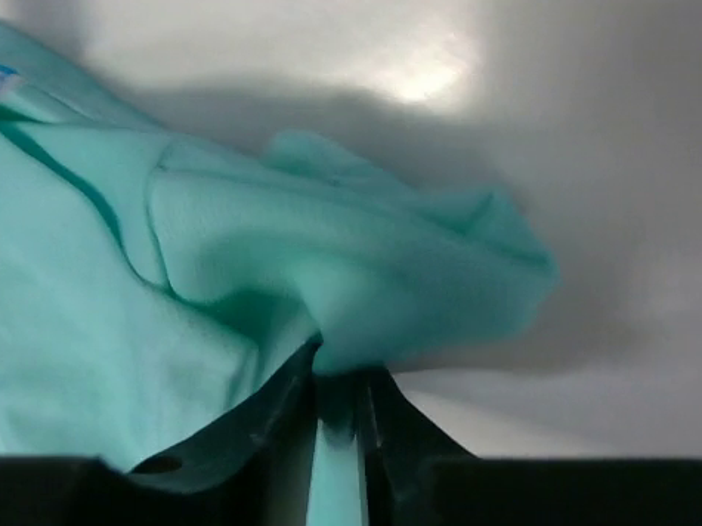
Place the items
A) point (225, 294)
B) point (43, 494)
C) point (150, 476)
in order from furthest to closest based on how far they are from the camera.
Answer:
point (225, 294)
point (150, 476)
point (43, 494)

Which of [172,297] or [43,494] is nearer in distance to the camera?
[43,494]

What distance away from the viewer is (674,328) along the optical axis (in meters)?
0.113

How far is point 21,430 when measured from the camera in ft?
0.660

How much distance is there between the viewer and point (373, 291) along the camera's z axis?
0.413 feet

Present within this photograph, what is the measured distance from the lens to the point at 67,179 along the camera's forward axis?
154mm

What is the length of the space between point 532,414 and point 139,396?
11.0 centimetres

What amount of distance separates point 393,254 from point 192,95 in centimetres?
6.0

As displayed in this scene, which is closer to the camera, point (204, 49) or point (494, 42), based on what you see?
point (494, 42)

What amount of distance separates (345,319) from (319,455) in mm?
38

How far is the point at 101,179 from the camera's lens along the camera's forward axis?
0.149 metres

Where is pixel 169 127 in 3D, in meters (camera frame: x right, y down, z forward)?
(-0.044, -0.033, 0.143)

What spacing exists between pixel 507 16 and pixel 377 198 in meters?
0.042

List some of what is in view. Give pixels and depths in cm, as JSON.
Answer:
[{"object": "mint cloth", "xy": [362, 279], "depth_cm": 12.6}]

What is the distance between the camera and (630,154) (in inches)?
4.00

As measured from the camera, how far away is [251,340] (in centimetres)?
14.8

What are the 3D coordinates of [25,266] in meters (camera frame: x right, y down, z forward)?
(-0.095, 0.001, 0.170)

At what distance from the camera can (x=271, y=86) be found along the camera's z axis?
0.413 ft
